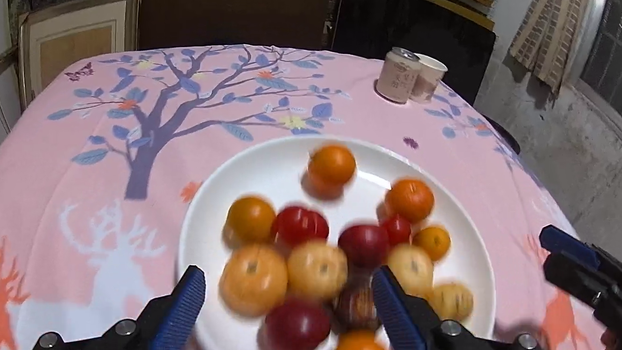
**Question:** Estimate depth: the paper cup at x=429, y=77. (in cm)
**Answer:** 45.6 cm

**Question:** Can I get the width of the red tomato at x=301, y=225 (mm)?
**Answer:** 27 mm

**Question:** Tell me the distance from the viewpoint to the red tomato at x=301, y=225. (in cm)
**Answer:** 19.2 cm

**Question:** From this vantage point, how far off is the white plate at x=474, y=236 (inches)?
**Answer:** 9.1 in

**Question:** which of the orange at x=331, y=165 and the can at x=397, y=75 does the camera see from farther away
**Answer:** the can

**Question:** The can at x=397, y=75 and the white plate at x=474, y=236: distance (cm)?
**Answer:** 32.5 cm

